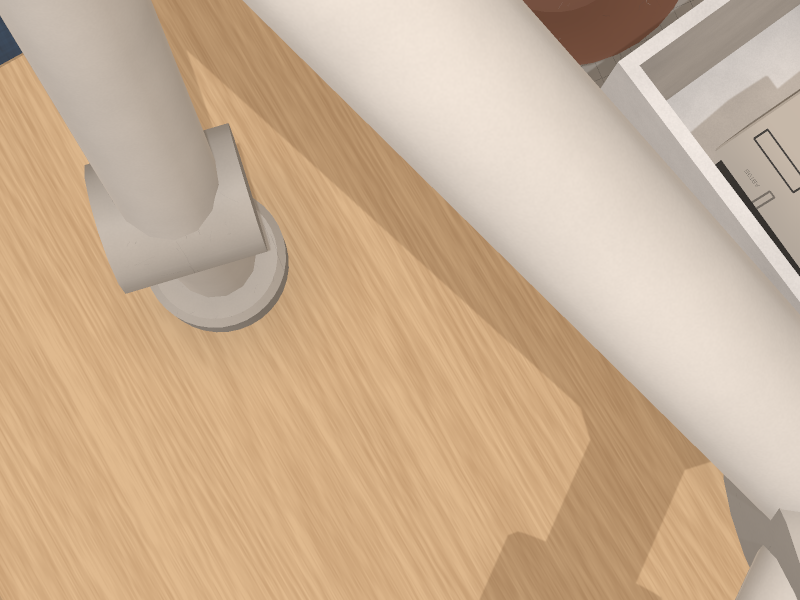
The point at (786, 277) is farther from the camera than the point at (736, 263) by 19 cm.
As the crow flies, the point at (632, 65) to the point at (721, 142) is 24 cm.
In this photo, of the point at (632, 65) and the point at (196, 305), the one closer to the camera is the point at (632, 65).
